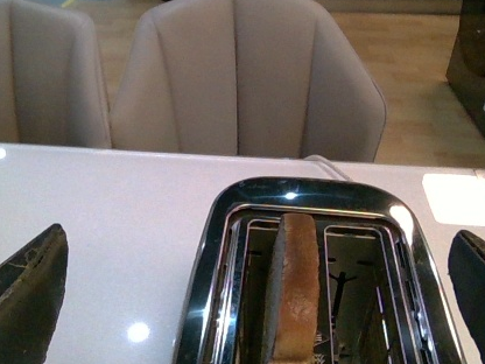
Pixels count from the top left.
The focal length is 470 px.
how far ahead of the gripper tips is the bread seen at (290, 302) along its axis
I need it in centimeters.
7.5 cm
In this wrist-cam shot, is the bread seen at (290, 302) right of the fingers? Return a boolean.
True
